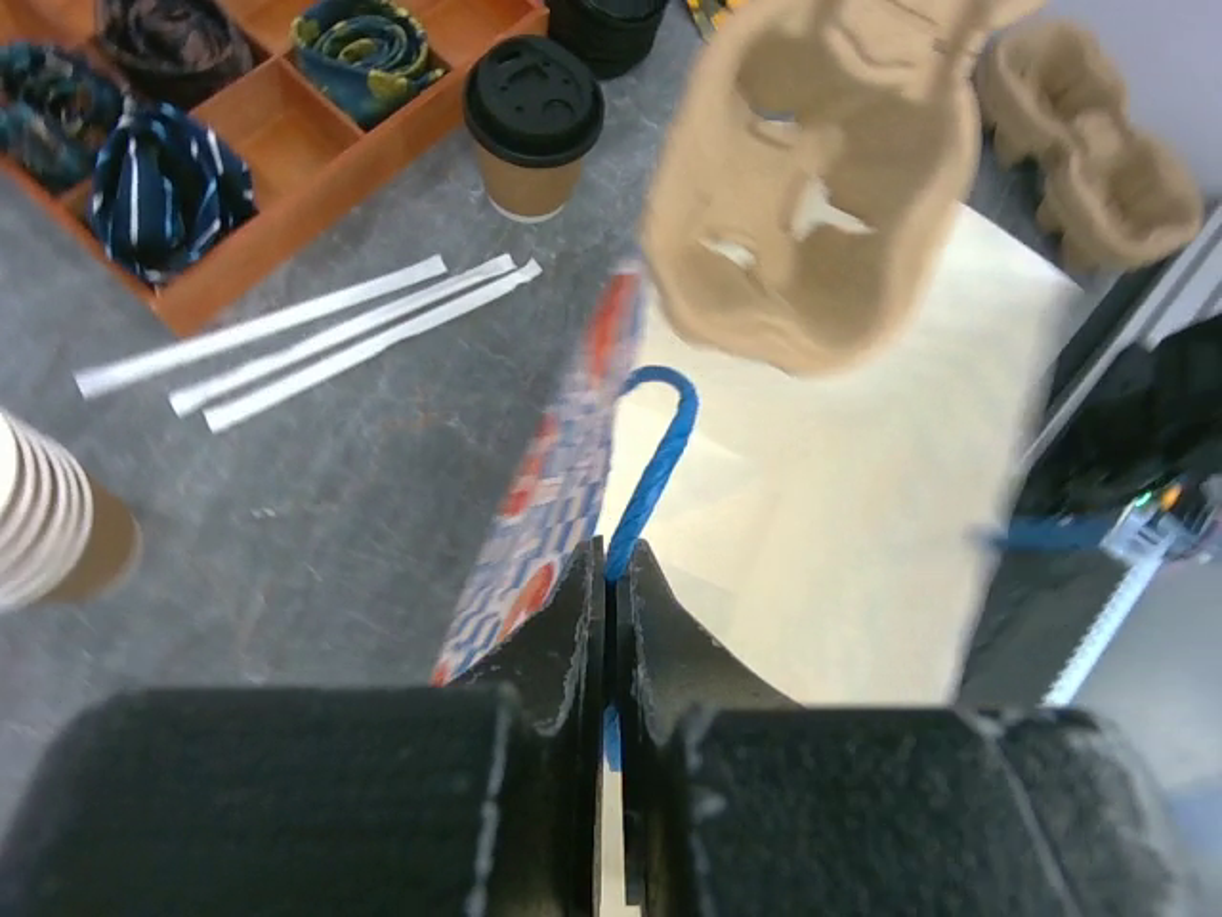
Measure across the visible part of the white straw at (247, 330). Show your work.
True size: about 24.2 cm
Edges: (78, 387), (444, 265)
Size in the image = sqrt((444 - 78)^2 + (387 - 265)^2) = 386 px
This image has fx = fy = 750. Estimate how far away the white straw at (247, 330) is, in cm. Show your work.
Depth = focal length * true size / size in the image = 750 * 24.2 / 386 = 47.0 cm
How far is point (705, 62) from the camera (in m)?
0.203
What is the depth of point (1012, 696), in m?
0.512
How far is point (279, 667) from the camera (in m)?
0.441
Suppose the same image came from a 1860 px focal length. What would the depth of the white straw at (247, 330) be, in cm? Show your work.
Depth = focal length * true size / size in the image = 1860 * 24.2 / 386 = 116.6 cm
